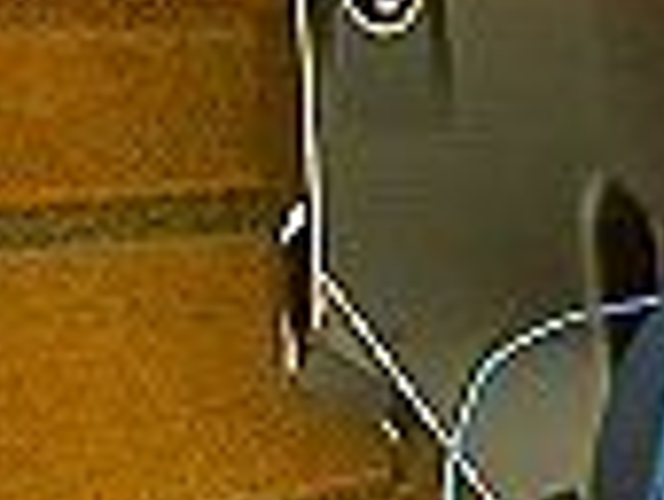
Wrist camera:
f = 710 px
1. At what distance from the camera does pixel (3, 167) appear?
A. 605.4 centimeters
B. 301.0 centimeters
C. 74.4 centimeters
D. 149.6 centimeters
C
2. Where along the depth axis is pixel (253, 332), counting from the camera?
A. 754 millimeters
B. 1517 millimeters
A
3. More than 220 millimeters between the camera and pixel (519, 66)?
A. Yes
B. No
A
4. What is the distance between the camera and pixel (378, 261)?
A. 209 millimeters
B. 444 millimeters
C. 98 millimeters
B
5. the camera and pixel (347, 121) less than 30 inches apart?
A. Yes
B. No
A
